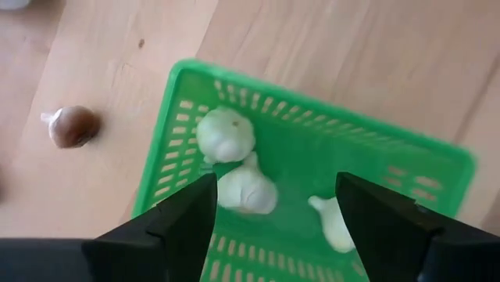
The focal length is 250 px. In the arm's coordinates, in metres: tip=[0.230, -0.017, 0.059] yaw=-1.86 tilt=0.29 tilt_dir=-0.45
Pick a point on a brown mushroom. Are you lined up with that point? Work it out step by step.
Brown mushroom: at (72, 126)
Going straight down, the gripper lands at: (262, 164)
Offset right in the image ≈ -0.120 m
Offset up in the image ≈ 0.027 m
Image right, in the arm's axes = (cos(yaw), sin(yaw)) = (cos(-1.86), sin(-1.86)) = (-0.285, -0.958)
Image up, in the arm's axes = (-sin(yaw), cos(yaw)) = (0.958, -0.285)
Move = offset right · image right + offset up · image up = -0.120 · (-0.285, -0.958) + 0.027 · (0.958, -0.285) = (0.060, 0.107) m
New position = tip + move = (0.230, -0.017) + (0.060, 0.107) = (0.290, 0.090) m
Distance to move = √(0.060² + 0.107²) = 0.123 m
Lined up (within 0.02 m)? 0.123 ≥ 0.02, so no
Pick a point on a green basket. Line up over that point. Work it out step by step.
Green basket: at (187, 86)
Going straight down, the gripper lands at: (262, 164)
Offset right in the image ≈ -0.041 m
Offset up in the image ≈ 0.046 m
Image right, in the arm's axes = (cos(yaw), sin(yaw)) = (cos(-1.86), sin(-1.86)) = (-0.285, -0.958)
Image up, in the arm's axes = (-sin(yaw), cos(yaw)) = (0.958, -0.285)
Move = offset right · image right + offset up · image up = -0.041 · (-0.285, -0.958) + 0.046 · (0.958, -0.285) = (0.056, 0.026) m
New position = tip + move = (0.230, -0.017) + (0.056, 0.026) = (0.286, 0.009) m
Distance to move = √(0.056² + 0.026²) = 0.062 m
Lined up before moving (within 0.02 m)? 0.062 ≥ 0.02, so no
